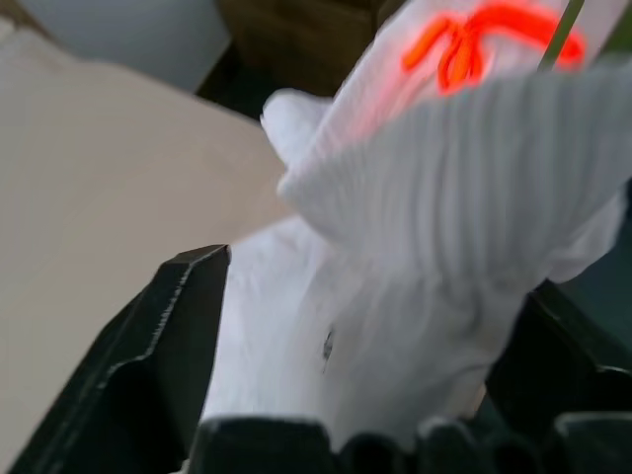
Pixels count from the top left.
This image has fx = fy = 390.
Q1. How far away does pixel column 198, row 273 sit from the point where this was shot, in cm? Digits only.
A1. 8

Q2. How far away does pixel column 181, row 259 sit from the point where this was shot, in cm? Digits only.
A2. 8

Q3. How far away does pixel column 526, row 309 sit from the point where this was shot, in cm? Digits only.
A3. 7

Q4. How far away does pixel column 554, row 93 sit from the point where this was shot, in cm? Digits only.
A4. 7

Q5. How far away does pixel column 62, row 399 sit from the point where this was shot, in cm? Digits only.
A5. 6

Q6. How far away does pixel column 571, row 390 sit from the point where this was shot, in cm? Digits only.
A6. 7

